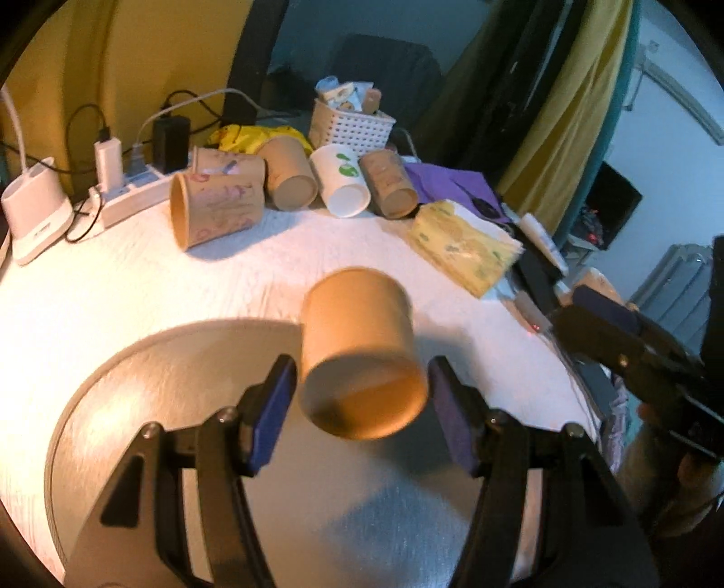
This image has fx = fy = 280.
direct distance the surface at x=270, y=329–the surface at x=361, y=184 (centimeters) ... 20.0
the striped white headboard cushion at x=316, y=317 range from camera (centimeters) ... Not visible.
estimated depth of the white basket (centimeters) ... 32.4
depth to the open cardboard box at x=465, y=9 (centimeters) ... Open cardboard box not visible.
the grey round tray at x=159, y=407 depth value (centimeters) ... 13.0
